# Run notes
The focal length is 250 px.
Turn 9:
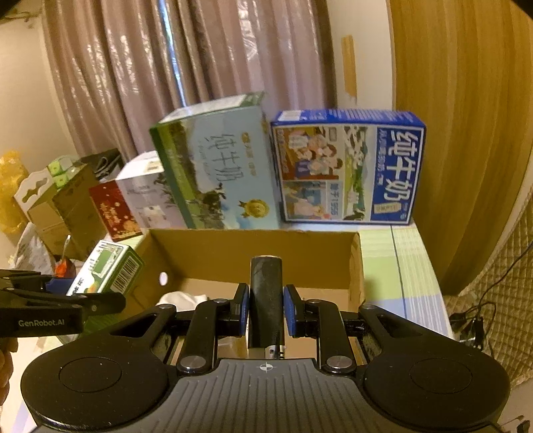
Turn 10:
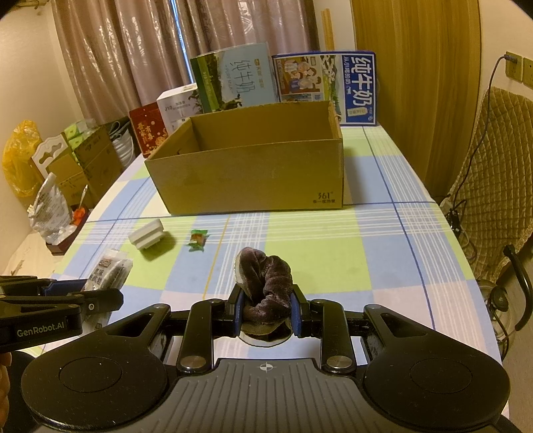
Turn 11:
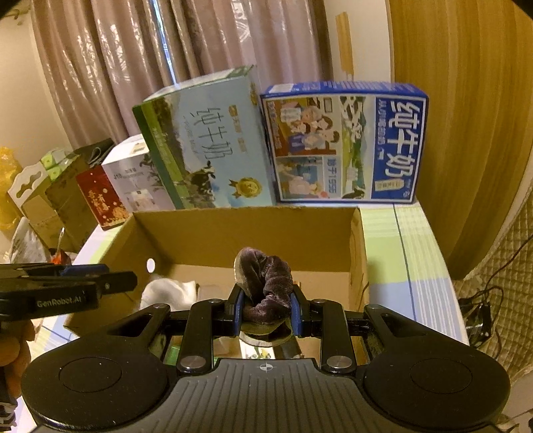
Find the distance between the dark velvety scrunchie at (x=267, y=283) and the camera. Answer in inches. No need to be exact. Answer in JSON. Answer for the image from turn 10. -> {"result_in": 5}
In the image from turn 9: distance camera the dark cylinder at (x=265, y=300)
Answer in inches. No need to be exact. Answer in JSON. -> {"result_in": 5}
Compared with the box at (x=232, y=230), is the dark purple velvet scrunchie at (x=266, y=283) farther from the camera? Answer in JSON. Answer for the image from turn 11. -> {"result": false}
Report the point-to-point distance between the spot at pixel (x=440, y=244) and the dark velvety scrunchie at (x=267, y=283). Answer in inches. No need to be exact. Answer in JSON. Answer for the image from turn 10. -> {"result_in": 13}
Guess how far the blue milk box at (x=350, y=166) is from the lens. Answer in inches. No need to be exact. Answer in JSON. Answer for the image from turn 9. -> {"result_in": 17}
